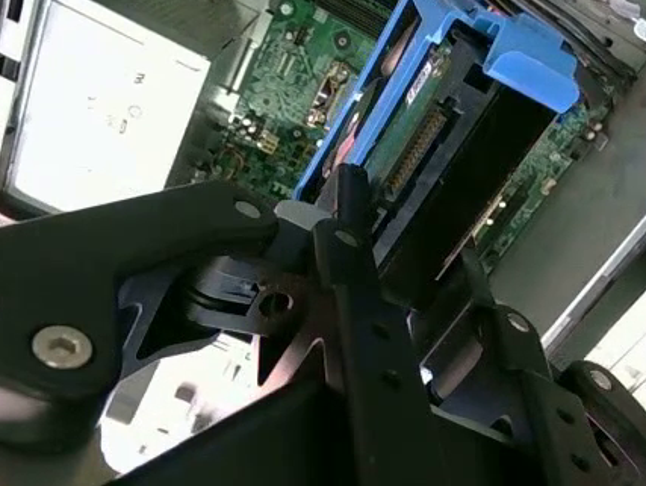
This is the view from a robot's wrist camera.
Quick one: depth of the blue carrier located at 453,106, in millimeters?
128 mm

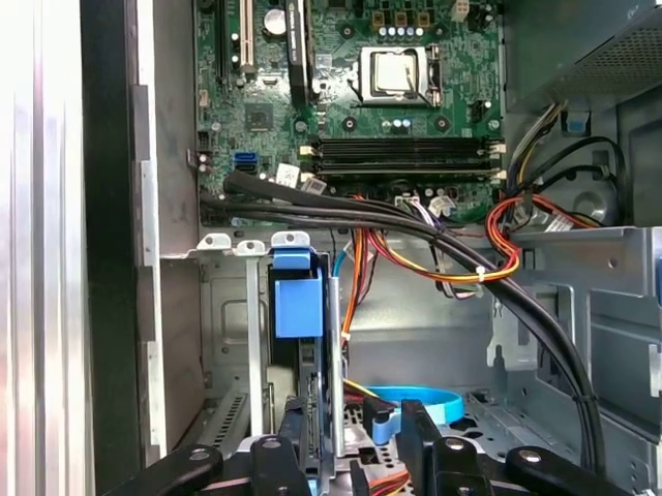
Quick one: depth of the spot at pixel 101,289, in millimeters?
164 mm

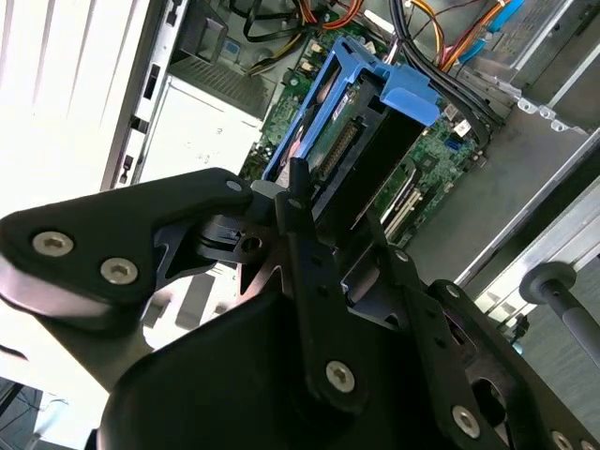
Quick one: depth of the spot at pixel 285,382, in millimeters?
67 mm

